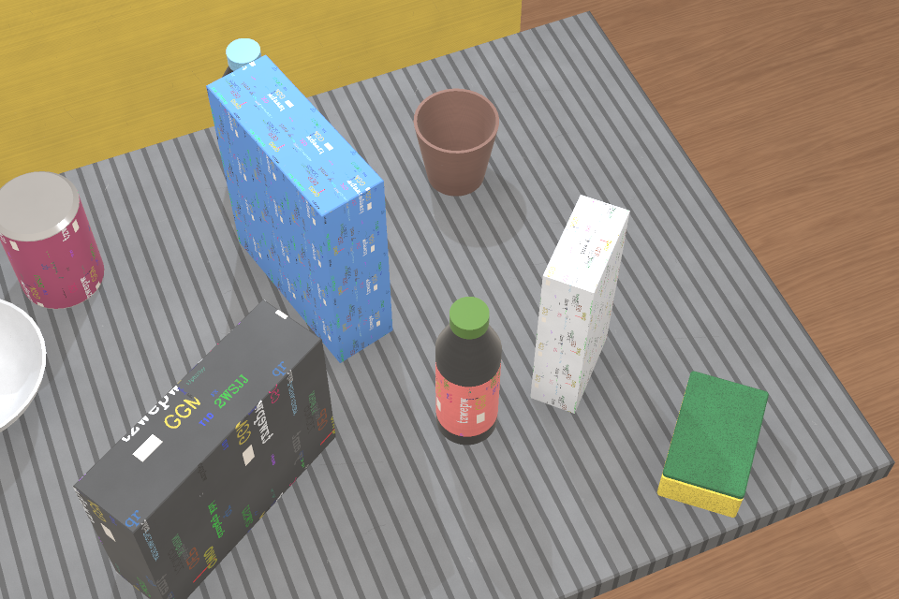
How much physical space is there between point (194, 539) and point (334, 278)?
22.9 cm

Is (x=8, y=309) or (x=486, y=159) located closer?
(x=8, y=309)

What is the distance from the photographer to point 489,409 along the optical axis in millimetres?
1101

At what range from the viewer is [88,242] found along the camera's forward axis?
46.34 inches

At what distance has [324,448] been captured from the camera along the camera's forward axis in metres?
1.134

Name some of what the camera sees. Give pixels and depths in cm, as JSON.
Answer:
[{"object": "cup", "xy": [456, 131], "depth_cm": 129.2}]

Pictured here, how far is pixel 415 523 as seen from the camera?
1098mm

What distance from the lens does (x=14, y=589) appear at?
106.6 centimetres

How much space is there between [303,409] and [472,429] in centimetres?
14.6

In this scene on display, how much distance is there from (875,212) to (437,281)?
1.156m

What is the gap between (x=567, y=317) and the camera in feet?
3.422

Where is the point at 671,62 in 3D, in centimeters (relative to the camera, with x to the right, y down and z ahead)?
(38.1, -40.7, 233.6)

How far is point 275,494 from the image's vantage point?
3.605 ft

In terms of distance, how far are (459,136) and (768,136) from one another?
1084 mm

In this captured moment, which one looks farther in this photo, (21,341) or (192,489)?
(21,341)

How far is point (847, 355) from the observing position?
200.7 centimetres

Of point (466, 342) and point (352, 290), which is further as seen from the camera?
point (352, 290)

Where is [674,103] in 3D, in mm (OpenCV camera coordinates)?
(377, -329, 2283)
